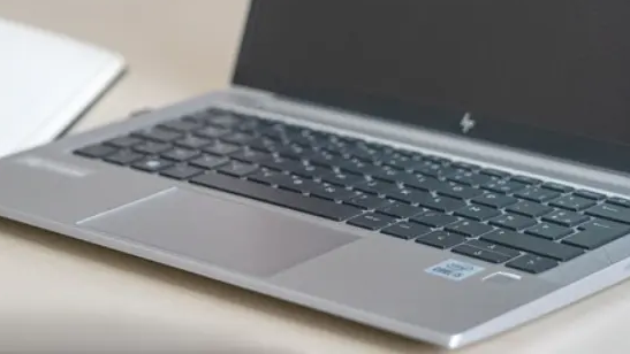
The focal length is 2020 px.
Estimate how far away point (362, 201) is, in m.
0.86
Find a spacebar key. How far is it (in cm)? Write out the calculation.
Position in the image: (278, 197)
Opposite edges: (192, 178), (361, 213)
Size in the image = sqrt((361 - 192)^2 + (213 - 178)^2) = 173 px
Real size ≈ 7.4 cm
Distance from the camera = focal length * real size / size in the image = 2020 * 7.4 / 173 = 86.4 cm
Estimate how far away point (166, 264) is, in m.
0.82
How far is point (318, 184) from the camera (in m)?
0.88
